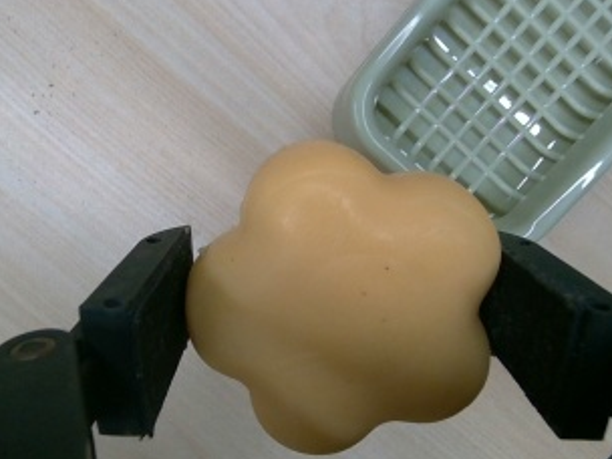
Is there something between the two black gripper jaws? Yes, a rounded, flower-shaped object is between them.
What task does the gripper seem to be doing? Picking up or placing a flower-shaped object
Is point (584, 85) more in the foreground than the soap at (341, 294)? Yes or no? No.
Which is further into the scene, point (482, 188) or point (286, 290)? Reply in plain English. Of point (482, 188) and point (286, 290), the one farther from the camera is point (482, 188).
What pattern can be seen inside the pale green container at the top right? It has a grid pattern of crossing bars with gaps between them.
